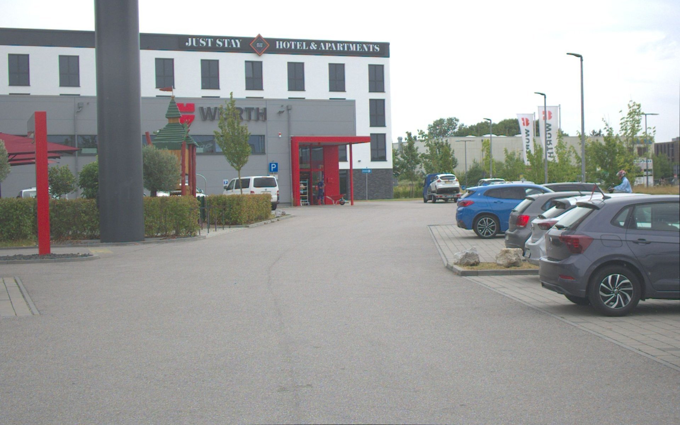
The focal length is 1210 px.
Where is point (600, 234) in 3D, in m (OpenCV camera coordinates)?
(3.16, 0.32, 14.65)

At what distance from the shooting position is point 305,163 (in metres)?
76.1

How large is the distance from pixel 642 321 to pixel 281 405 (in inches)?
269

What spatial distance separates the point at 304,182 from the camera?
2999 inches

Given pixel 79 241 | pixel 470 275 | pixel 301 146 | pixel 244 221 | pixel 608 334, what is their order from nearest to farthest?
1. pixel 608 334
2. pixel 470 275
3. pixel 79 241
4. pixel 244 221
5. pixel 301 146

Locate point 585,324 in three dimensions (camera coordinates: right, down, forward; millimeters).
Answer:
(2863, 1336, 14032)

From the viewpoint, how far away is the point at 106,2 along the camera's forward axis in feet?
109

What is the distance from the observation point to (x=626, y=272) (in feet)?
47.7

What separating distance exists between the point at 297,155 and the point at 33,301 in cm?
5881

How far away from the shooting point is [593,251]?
573 inches

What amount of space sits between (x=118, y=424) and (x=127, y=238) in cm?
2554

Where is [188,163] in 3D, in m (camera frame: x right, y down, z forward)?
(-5.25, -1.58, 42.84)

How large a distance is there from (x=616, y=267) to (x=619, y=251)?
316mm

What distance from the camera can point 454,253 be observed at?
28.1 m

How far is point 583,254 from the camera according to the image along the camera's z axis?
1463cm

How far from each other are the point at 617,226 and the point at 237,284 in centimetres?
769

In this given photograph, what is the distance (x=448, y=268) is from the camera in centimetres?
2382

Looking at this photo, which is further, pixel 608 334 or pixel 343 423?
pixel 608 334

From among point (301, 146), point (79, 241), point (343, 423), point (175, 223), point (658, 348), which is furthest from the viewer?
point (301, 146)

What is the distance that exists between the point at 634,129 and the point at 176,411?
177 feet

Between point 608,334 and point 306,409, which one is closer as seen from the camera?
point 306,409

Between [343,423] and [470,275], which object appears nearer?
[343,423]

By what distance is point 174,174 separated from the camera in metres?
41.9
